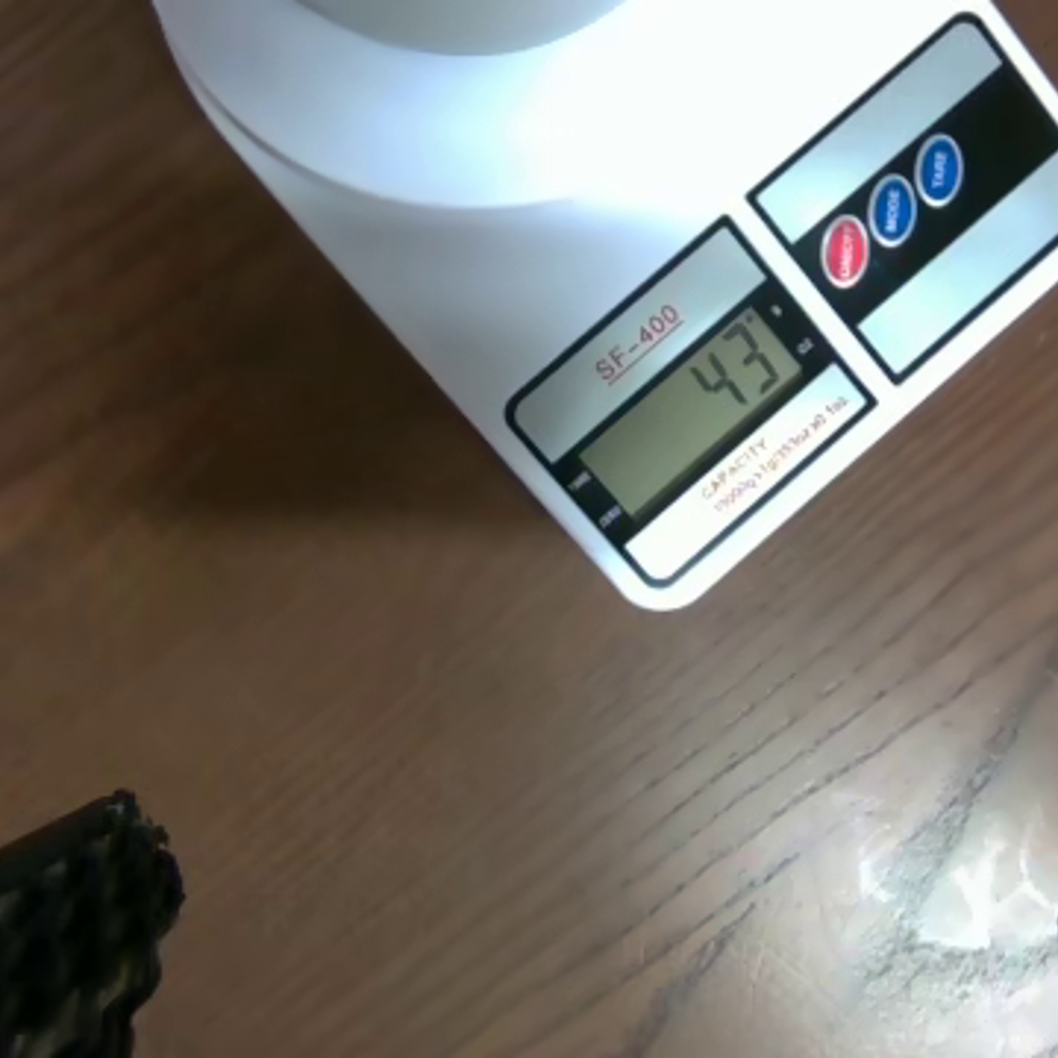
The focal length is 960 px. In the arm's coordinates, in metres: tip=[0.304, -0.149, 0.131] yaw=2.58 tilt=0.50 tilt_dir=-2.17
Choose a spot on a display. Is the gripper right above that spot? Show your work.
Display: at (742, 368)
Where the gripper would land: (611, 691)
Error right in the picture ≈ 0.028 m
Error up in the picture ≈ 0.076 m
Picture right, in the arm's axes = (cos(yaw), sin(yaw)) = (cos(2.58), sin(2.58)) = (-0.846, 0.533)
Picture up, in the arm's axes = (-sin(yaw), cos(yaw)) = (-0.533, -0.846)
Move = error right × picture right + error up × picture up = 0.028 × (-0.846, 0.533) + 0.076 × (-0.533, -0.846) = (-0.064, -0.049) m
Target = tip + move = (0.304, -0.149) + (-0.064, -0.049) = (0.240, -0.198) m
Length of the move = √((-0.064)² + (-0.049)²) = 0.081 m
Lined up (within 0.02 m)? 0.081 ≥ 0.02, so no
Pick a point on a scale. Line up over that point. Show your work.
Scale: at (695, 216)
Where the gripper would land: (611, 691)
Error right in the picture ≈ 0.016 m
Error up in the picture ≈ 0.109 m
Picture right, in the arm's axes = (cos(yaw), sin(yaw)) = (cos(2.58), sin(2.58)) = (-0.846, 0.533)
Picture up, in the arm's axes = (-sin(yaw), cos(yaw)) = (-0.533, -0.846)
Move = error right × picture right + error up × picture up = 0.016 × (-0.846, 0.533) + 0.109 × (-0.533, -0.846) = (-0.072, -0.084) m
Target = tip + move = (0.304, -0.149) + (-0.072, -0.084) = (0.232, -0.233) m
Length of the move = √((-0.072)² + (-0.084)²) = 0.111 m
Lined up before the move (within 0.02 m)? 0.111 ≥ 0.02, so no
